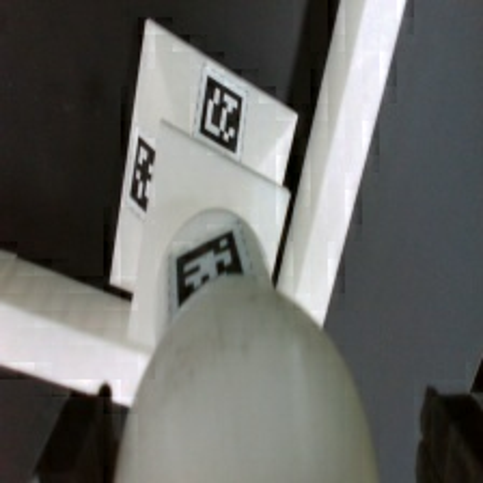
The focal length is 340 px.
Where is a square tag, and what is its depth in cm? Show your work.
Location: (223, 104)
Edge pixels: (196, 109), (243, 115)
Size in pixels = sqrt((243 - 196)**2 + (115 - 109)**2) = 47 px
Actual size ~ 2.5 cm
Distance from the camera = focal length * actual size / size in pixels = 340 * 2.5 / 47 = 18.1 cm
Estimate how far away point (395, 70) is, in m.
0.21
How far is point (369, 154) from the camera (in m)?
0.21
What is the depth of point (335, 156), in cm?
17.7
